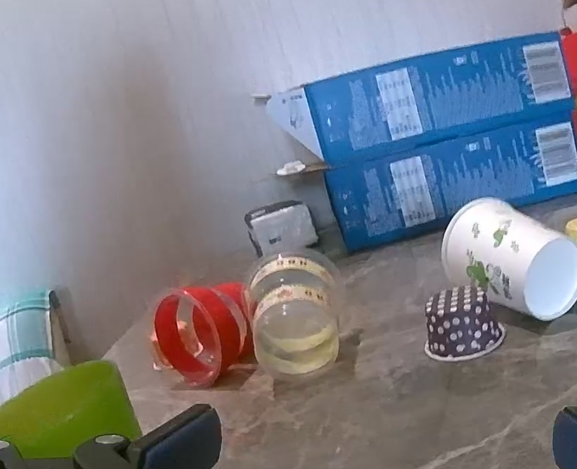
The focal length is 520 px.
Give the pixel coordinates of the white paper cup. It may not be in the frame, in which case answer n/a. (511, 257)
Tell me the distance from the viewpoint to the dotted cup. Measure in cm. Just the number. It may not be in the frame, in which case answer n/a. 27.5
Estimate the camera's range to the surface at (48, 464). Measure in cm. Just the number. 8.6
